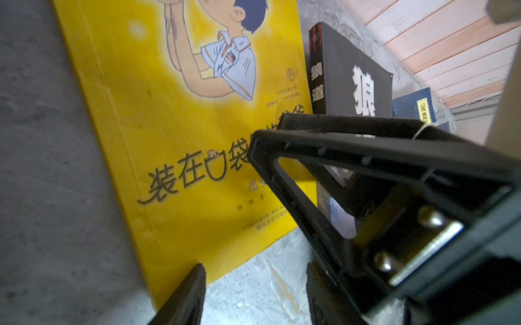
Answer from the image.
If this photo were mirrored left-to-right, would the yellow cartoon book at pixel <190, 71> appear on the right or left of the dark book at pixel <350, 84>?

right

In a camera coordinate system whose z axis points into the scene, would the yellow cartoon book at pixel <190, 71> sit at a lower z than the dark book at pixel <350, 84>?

yes

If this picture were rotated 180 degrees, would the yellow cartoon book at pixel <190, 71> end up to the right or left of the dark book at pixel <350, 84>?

right

